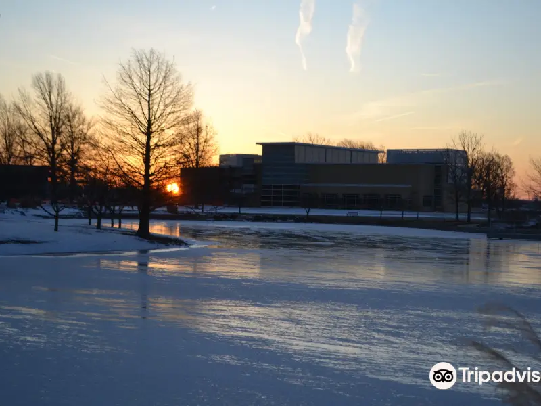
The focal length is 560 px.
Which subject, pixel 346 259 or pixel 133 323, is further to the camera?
pixel 346 259

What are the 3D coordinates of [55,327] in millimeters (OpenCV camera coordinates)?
(-3643, 2117, 9591)

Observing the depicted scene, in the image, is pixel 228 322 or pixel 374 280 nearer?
pixel 228 322

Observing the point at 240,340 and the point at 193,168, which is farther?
the point at 193,168

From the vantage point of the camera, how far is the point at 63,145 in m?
42.6

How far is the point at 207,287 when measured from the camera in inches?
589

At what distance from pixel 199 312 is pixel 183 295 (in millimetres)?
2271

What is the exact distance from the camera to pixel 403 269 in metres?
19.7

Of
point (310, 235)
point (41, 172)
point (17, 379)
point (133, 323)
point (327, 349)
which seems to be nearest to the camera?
point (17, 379)

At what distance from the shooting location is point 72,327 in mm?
9643

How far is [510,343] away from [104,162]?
25.1 metres

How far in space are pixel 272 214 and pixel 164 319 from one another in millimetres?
59602

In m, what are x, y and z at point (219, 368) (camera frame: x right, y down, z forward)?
(-0.69, 2.23, 7.59)

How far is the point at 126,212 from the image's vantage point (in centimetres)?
6828

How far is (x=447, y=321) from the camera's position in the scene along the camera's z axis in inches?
425

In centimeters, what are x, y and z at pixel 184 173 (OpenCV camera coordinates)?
(-572, -197, 3773)

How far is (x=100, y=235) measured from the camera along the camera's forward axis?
91.6ft

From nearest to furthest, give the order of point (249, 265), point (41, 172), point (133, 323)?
point (133, 323) < point (249, 265) < point (41, 172)

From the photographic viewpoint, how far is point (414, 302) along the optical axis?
13.0 meters

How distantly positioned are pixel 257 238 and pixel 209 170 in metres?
41.6

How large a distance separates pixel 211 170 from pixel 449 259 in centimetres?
5646

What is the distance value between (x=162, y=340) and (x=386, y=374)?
12.0 ft

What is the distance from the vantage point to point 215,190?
7960 cm
